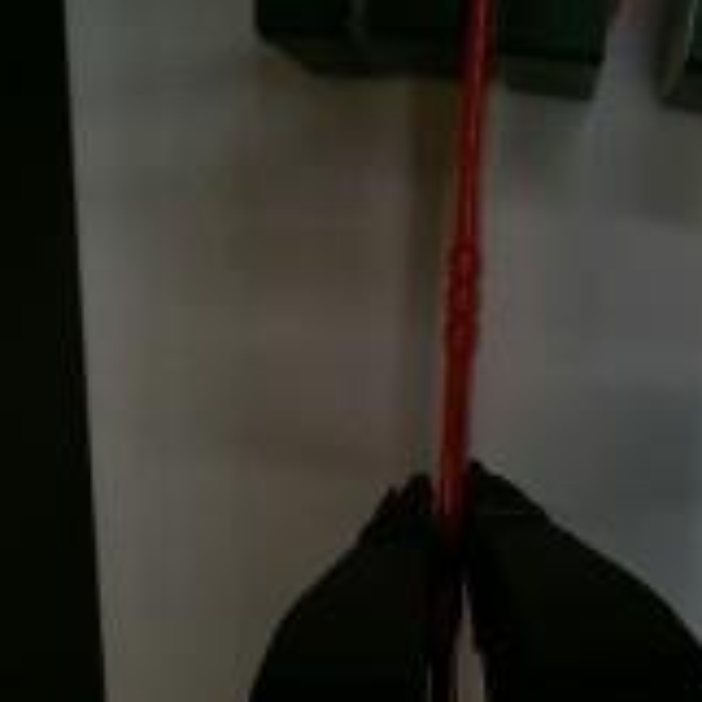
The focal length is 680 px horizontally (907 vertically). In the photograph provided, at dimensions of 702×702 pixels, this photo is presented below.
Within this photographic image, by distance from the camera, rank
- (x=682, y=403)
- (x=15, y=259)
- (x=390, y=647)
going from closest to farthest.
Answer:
(x=390, y=647) → (x=682, y=403) → (x=15, y=259)

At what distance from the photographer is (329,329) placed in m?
0.169

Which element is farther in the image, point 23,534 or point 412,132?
point 23,534

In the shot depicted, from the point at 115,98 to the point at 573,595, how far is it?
0.487ft

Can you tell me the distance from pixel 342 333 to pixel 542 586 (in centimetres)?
9.0

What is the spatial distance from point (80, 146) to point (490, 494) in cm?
13.0

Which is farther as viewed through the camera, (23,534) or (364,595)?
(23,534)

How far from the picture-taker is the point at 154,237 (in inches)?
7.11

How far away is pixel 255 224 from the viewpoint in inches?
6.79

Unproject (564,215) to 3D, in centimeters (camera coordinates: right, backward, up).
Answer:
(4.8, -15.1, 2.3)

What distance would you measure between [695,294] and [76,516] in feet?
0.549

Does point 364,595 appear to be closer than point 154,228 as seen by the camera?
Yes

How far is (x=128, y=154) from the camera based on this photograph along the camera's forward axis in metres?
0.181

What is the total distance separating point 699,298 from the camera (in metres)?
0.144

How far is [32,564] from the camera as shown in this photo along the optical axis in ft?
0.664

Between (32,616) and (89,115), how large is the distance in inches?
4.29

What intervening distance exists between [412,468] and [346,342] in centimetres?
2.8

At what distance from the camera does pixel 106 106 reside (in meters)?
0.181

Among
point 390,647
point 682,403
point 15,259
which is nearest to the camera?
point 390,647

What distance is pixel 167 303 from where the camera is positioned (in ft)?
0.595

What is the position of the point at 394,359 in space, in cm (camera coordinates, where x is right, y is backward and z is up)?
(1.1, -16.5, -0.2)

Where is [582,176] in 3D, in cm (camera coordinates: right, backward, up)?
(5.1, -15.0, 2.9)

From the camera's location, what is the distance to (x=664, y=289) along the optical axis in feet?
0.480
